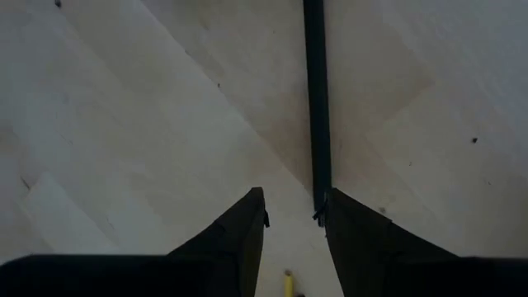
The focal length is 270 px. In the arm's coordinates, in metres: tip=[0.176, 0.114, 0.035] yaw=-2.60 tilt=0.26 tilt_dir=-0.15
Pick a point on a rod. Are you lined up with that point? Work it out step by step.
Rod: at (317, 108)
Spot straight below the gripper: (298, 172)
Gap right in the image ≈ 0.008 m
Gap up in the image ≈ 0.033 m
Image right, in the arm's axes = (cos(yaw), sin(yaw)) = (cos(-2.60), sin(-2.60)) = (-0.857, -0.516)
Image up, in the arm's axes = (-sin(yaw), cos(yaw)) = (0.516, -0.857)
Move = gap right * image right + gap up * image up = 0.008 * (-0.857, -0.516) + 0.033 * (0.516, -0.857) = (0.010, -0.032) m
New position = tip + move = (0.176, 0.114) + (0.010, -0.032) = (0.186, 0.082) m
Length of the move = sqrt(0.010^2 + (-0.032)^2) = 0.034 m
Lined up (within 0.02 m)? 0.034 >= 0.02, so no
